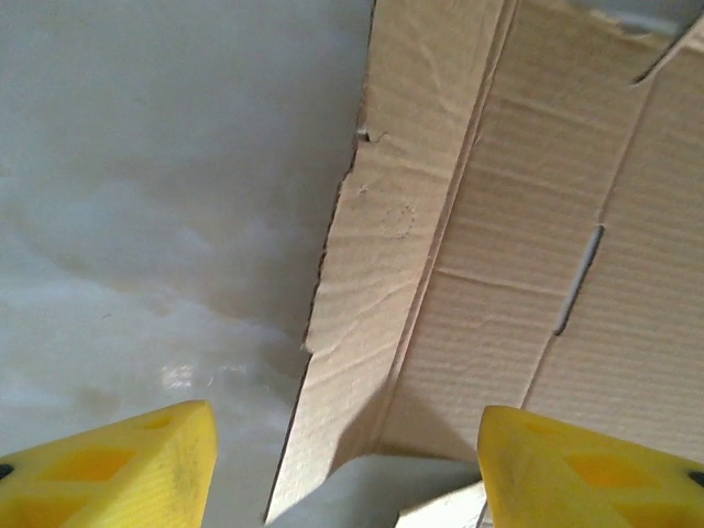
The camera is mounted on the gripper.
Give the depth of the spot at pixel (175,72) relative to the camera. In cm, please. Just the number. 10.7
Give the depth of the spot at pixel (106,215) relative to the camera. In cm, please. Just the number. 11.5
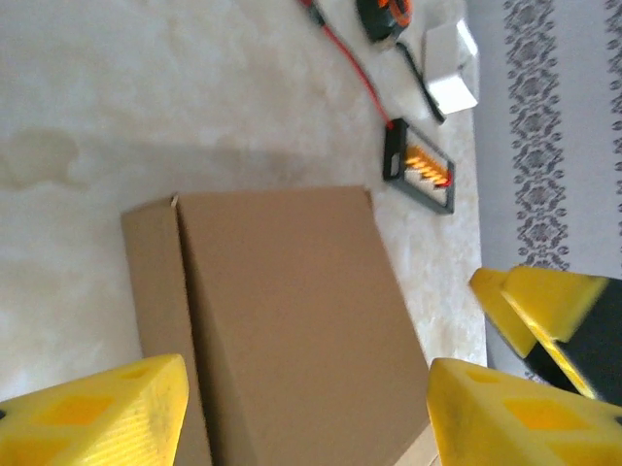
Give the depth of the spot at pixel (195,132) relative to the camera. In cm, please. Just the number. 22.5
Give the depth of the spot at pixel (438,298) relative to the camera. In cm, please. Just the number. 47.1
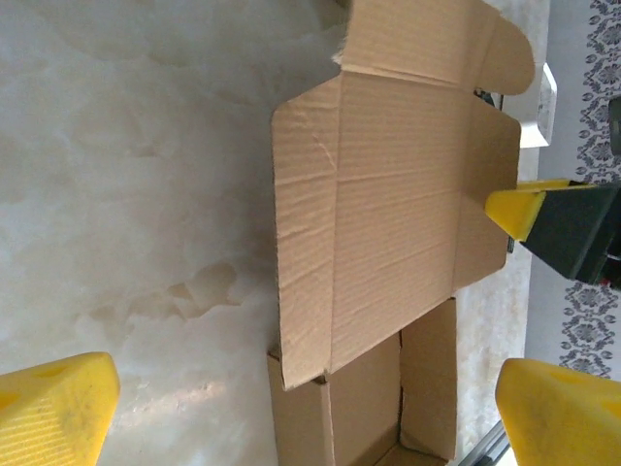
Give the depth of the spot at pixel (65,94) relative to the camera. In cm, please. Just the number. 15.3
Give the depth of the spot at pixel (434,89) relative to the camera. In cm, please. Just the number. 21.6
